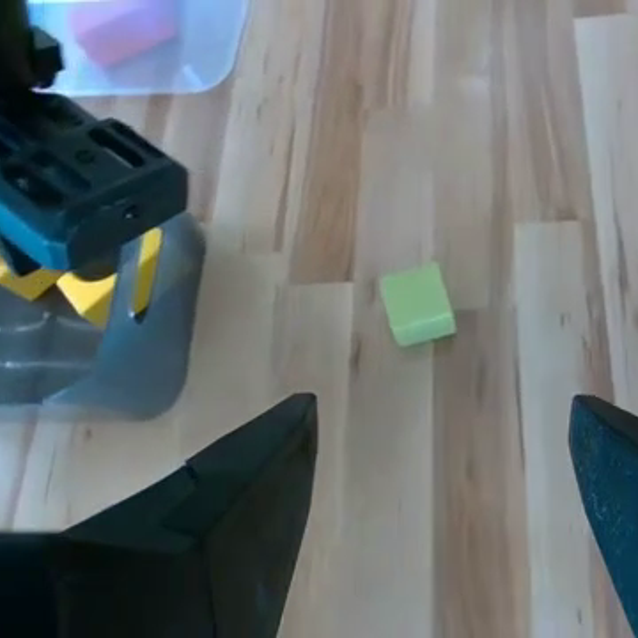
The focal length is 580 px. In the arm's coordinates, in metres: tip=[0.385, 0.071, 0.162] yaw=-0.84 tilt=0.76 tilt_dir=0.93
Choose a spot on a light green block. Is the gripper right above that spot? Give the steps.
Light green block: pixel (415, 295)
Going straight down, the gripper lands at: (490, 505)
Offset right in the picture ≈ -0.029 m
Offset up in the picture ≈ 0.096 m
Picture right, in the arm's axes = (cos(yaw), sin(yaw)) = (cos(-0.84), sin(-0.84)) = (0.667, -0.745)
Picture up, in the arm's axes = (-sin(yaw), cos(yaw)) = (0.745, 0.667)
Move = offset right × picture right + offset up × picture up = -0.029 × (0.667, -0.745) + 0.096 × (0.745, 0.667) = (0.052, 0.086) m
Target = tip + move = (0.385, 0.071) + (0.052, 0.086) = (0.437, 0.157) m
Length of the move = √(0.052² + 0.086²) = 0.100 m
Lined up (within 0.02 m)? 0.100 ≥ 0.02, so no
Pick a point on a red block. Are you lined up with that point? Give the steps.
Red block: pixel (116, 29)
Going straight down, the gripper lands at: (490, 505)
Offset right in the picture ≈ -0.227 m
Offset up in the picture ≈ 0.300 m
Picture right, in the arm's axes = (cos(yaw), sin(yaw)) = (cos(-0.84), sin(-0.84)) = (0.667, -0.745)
Picture up, in the arm's axes = (-sin(yaw), cos(yaw)) = (0.745, 0.667)
Move = offset right × picture right + offset up × picture up = -0.227 × (0.667, -0.745) + 0.300 × (0.745, 0.667) = (0.072, 0.369) m
Target = tip + move = (0.385, 0.071) + (0.072, 0.369) = (0.457, 0.440) m
Length of the move = √(0.072² + 0.369²) = 0.376 m
Lined up (within 0.02 m)? 0.376 ≥ 0.02, so no
